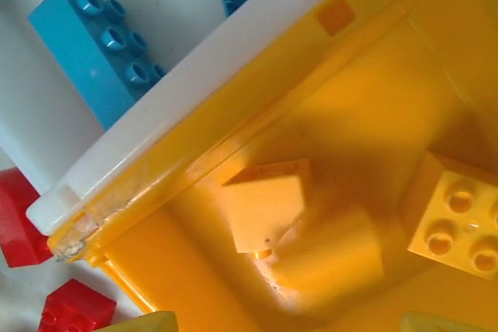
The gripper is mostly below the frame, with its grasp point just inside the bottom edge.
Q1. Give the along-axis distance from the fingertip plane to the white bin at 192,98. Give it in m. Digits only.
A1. 0.025

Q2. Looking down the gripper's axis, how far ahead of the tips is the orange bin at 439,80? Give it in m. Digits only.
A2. 0.084

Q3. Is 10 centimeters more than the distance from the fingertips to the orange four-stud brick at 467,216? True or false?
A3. true

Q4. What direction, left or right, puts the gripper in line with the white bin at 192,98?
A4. left

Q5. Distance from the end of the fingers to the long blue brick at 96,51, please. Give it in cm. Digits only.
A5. 12.3

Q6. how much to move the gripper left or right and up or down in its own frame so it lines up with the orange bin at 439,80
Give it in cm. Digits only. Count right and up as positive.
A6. (6.1, 4.6)

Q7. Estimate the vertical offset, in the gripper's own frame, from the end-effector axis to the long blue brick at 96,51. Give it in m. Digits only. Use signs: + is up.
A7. 0.058

